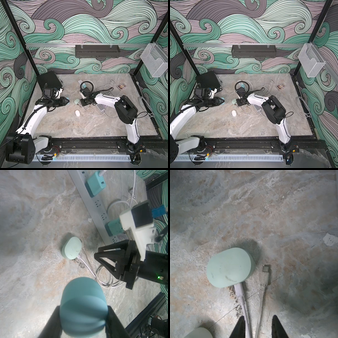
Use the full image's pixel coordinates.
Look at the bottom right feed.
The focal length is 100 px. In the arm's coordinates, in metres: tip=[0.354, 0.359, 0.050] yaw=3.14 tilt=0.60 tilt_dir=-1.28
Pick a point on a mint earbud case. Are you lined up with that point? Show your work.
Mint earbud case: at (229, 267)
Spot straight below the gripper: (262, 306)
Error right in the picture: about -0.035 m
Error up in the picture: about 0.047 m
Picture right, in the arm's axes = (cos(yaw), sin(yaw)) = (cos(3.14), sin(3.14)) = (-1.000, 0.002)
Picture up, in the arm's axes = (-sin(yaw), cos(yaw)) = (-0.002, -1.000)
Move = error right * picture right + error up * picture up = -0.035 * (-1.000, 0.002) + 0.047 * (-0.002, -1.000) = (0.035, -0.047) m
New position = tip + move = (0.354, 0.359) + (0.035, -0.047) = (0.389, 0.312) m
Distance to move = sqrt(0.035^2 + (-0.047)^2) = 0.059 m
Lined up (within 0.02 m)? 0.059 >= 0.02, so no
